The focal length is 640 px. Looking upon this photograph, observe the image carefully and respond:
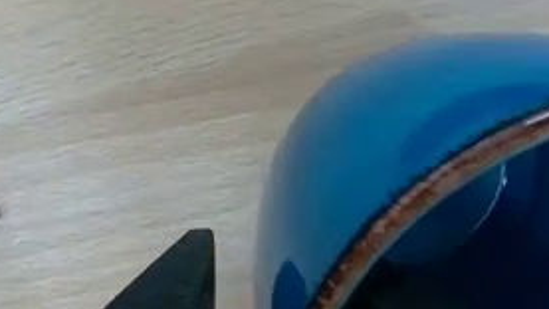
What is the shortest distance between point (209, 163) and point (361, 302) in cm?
9.5

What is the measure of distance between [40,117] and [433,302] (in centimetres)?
11.9

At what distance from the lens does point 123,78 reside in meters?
0.163

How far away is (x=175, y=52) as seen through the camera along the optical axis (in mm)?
162

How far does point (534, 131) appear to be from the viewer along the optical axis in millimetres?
71

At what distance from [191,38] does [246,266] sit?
0.065 metres

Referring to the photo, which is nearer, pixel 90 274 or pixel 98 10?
pixel 98 10

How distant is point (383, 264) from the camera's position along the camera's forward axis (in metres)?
0.092

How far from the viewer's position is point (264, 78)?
0.166 m

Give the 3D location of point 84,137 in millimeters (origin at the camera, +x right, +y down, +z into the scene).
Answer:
(-51, -4, 166)

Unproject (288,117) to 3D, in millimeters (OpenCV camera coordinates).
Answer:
(3, -10, 170)

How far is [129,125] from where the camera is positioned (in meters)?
0.166

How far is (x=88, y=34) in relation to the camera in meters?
0.158

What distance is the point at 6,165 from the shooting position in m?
0.166

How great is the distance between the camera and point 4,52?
0.517 feet

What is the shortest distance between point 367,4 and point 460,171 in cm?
10.0

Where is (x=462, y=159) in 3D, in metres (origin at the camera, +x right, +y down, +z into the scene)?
(0.020, 0.001, 0.072)

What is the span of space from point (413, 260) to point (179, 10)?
0.294ft
